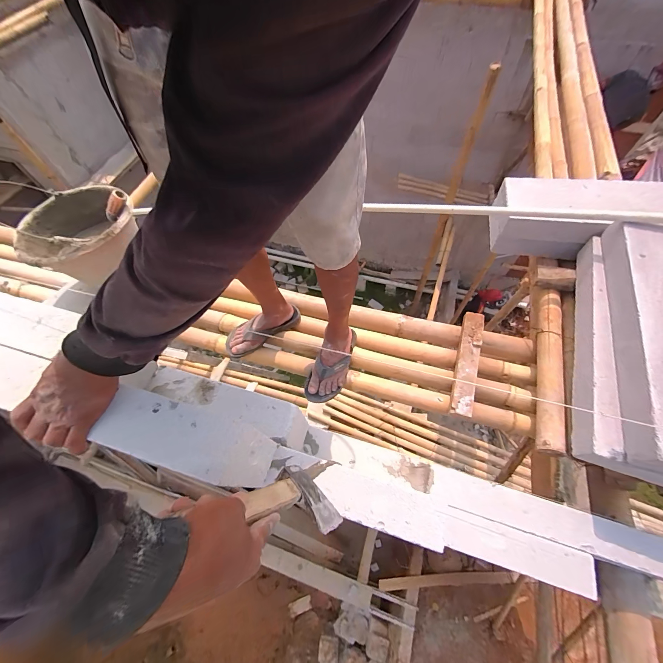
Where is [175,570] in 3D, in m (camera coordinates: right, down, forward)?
(-0.093, 0.144, 0.174)

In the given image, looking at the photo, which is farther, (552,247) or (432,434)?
(432,434)

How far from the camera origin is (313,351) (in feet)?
2.92

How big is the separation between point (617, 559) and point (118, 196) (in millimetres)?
1366

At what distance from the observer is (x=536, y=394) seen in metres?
0.77

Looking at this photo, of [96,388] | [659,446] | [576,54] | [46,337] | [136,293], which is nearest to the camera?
[136,293]

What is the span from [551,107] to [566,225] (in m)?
0.85

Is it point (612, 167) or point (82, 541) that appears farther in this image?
point (612, 167)

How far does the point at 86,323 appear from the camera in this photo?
0.914ft

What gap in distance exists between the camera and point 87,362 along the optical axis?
0.32m

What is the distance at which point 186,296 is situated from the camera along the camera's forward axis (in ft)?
0.81

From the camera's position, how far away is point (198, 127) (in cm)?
16.5

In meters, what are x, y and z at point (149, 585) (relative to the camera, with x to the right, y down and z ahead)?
(-0.103, 0.144, 0.164)

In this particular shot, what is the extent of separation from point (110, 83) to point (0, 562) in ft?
1.69

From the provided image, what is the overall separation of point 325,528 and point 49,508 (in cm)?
28.9

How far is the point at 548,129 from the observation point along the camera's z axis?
129.2 cm

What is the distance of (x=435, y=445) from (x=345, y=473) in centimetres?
178.2

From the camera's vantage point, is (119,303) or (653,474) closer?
(119,303)

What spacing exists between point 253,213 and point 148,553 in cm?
21.6

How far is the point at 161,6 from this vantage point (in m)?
0.16

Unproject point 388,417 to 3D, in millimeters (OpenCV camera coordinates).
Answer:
(425, 648, 2184)

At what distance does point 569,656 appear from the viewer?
1.08 m

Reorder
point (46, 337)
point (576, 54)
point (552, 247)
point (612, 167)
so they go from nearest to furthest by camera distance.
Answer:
1. point (46, 337)
2. point (552, 247)
3. point (612, 167)
4. point (576, 54)
